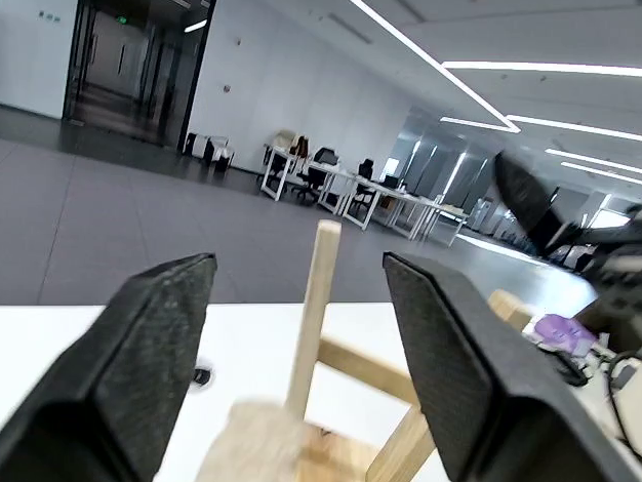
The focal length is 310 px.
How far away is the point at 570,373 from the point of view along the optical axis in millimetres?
686

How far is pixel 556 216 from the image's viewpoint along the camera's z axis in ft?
0.699

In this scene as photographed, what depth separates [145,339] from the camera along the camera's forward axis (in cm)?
6.0

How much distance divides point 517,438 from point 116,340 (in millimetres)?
70

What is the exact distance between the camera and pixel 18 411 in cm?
4.1

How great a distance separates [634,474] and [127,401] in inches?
3.04

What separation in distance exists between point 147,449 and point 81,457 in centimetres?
1.4

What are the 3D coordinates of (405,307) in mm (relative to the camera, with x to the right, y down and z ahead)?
(21, 17, 78)

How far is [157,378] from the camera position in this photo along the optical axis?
0.064 meters

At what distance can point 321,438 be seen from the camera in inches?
11.67

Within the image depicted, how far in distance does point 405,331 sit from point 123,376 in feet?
0.200

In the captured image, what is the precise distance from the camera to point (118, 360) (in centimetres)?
5.3

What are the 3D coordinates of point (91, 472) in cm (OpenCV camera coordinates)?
(-3.8, 3.9, 5.0)

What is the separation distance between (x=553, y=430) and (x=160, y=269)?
0.081 metres

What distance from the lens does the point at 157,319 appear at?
2.55 inches

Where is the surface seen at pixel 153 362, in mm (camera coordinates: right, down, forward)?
(-34, 25, 63)

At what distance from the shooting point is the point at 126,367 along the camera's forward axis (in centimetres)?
5.5

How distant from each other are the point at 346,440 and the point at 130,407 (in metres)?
0.300
